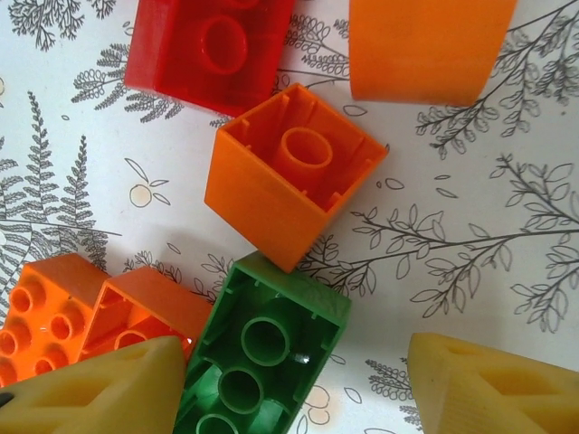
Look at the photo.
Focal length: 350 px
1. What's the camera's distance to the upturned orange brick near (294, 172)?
8.3 centimetres
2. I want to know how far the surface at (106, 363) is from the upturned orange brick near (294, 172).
5.9 centimetres
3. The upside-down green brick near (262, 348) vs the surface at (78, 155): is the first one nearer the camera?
yes
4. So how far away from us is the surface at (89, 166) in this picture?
12.4 centimetres
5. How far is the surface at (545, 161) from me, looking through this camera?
9.0 centimetres
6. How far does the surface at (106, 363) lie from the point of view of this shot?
7.4 centimetres
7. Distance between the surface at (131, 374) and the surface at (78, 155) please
8.9 centimetres
